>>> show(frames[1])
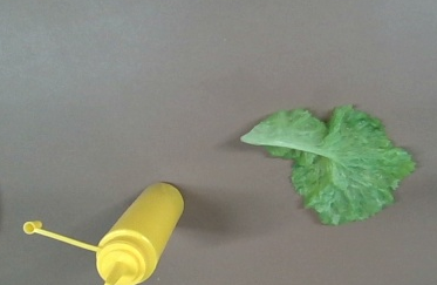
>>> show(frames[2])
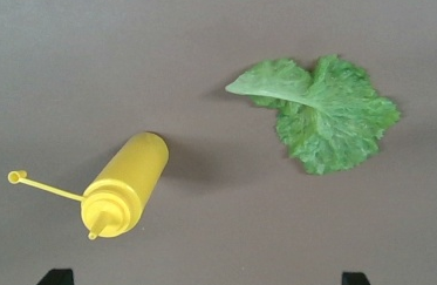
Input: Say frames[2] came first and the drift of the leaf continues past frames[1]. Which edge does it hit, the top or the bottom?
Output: The bottom
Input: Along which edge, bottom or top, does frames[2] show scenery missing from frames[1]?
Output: Bottom
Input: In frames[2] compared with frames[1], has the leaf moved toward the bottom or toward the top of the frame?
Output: Toward the top
